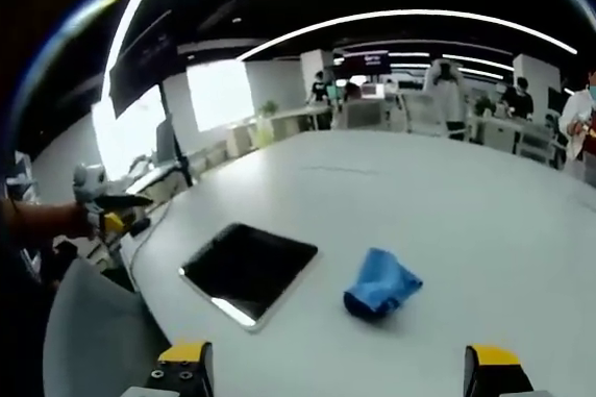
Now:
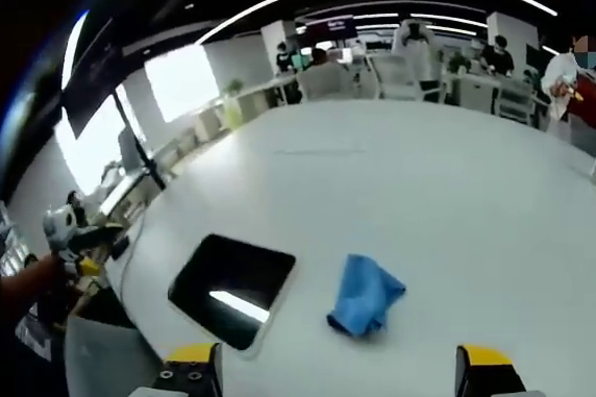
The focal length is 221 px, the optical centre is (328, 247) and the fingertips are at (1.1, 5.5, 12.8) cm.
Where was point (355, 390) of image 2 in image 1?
[364, 375]
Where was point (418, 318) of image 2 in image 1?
[432, 312]
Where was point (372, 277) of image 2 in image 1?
[391, 268]
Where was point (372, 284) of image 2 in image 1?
[391, 273]
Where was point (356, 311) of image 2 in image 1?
[374, 290]
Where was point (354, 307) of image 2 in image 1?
[372, 288]
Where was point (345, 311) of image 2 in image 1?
[363, 289]
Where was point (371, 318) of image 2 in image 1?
[389, 295]
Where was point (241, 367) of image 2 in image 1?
[246, 340]
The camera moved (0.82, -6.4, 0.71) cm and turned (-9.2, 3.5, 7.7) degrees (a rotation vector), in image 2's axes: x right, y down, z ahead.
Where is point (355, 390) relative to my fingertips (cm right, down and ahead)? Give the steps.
In image 1: (364, 375)
Lens distortion: too large to triangulate
Depth by eye ≈ 19.9 cm
Right of the camera ≈ 3.0 cm
Down from the camera ≈ 15.3 cm
From the fingertips = (right, down, depth) - fingertips = (3.0, 15.3, 19.9) - (1.1, 5.5, 12.8) = (1.9, 9.8, 7.1) cm
Between the fingers? no
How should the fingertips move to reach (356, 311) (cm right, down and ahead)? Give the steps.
In image 1: (374, 290)
Lens distortion: small
Without the rotation = (374, 290) rotated by (9.2, -3.5, -7.7) degrees = (362, 248)
Disparity in y = 248 - 311 = -63 px
Pixels from centre = 248 - 247 = 1 px
Depth = (focal length * move down - pixels from centre * move ahead) / disparity = (221 * (-6.4) - 1 * 0.71) / (-63) = (-1414.4 - 0.71) / (-63) = -1415.11 / (-63) = 22.5 cm
Right of the camera ≈ 3.0 cm
Down from the camera ≈ 6.7 cm
From the fingertips = (right, down, depth) - fingertips = (3.0, 6.7, 22.5) - (1.1, 5.5, 12.8) = (1.9, 1.2, 9.7) cm
Between the fingers? no
